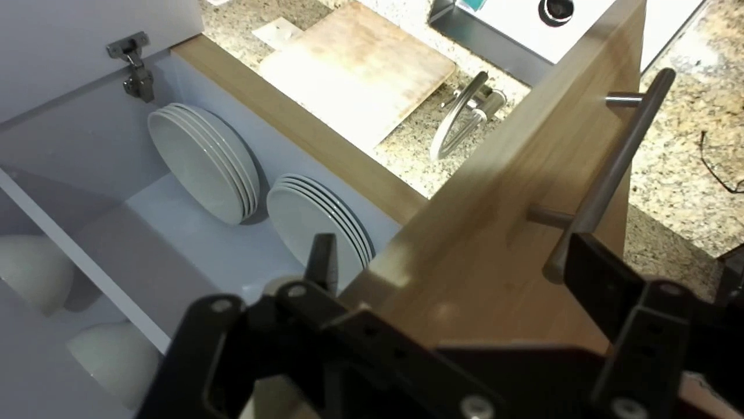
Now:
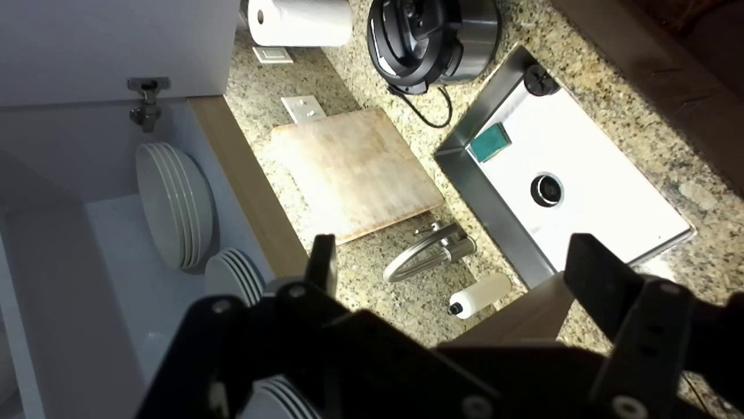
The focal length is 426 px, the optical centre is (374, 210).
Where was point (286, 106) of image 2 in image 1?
[261, 37]
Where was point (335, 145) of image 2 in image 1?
[327, 54]
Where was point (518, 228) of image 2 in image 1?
[539, 61]
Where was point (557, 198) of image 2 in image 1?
[568, 13]
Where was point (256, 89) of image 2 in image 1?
[224, 33]
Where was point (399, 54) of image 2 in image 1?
out of view
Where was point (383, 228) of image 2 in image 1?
[409, 115]
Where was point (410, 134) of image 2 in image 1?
[395, 12]
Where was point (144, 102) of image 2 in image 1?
[132, 68]
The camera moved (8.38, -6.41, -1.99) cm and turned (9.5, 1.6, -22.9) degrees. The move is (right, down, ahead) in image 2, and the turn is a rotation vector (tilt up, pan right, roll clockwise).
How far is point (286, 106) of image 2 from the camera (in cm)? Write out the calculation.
In image 1: (261, 37)
Lens distortion: small
Without the rotation = (261, 37) rotated by (-9.5, -1.6, 22.9) degrees = (314, 82)
Disparity in x = 314 − 286 = 28 px
Pixels from centre = 314 − 374 = -60 px
Depth = (focal length × move right − pixels from centre × move ahead) / disparity = (426 × 8.38 − (-60) × (-1.99)) / 28 = (3569.88 − 119.4) / 28 = 3450.48 / 28 = 123.2 cm
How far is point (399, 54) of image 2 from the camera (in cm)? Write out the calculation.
In image 1: out of view, so can't triangulate
Estimated depth ≈ 87.1 cm
